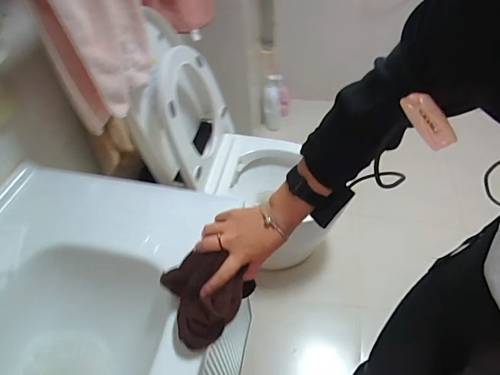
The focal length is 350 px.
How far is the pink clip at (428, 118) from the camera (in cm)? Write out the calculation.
Edges: (411, 94), (446, 147)
Real size ≈ 5.8 cm
Apparent size = √((446 - 411)² + (147 - 94)²) = 64 px
Distance = focal length × real size / apparent size = 350 × 5.8 / 64 = 31.7 cm
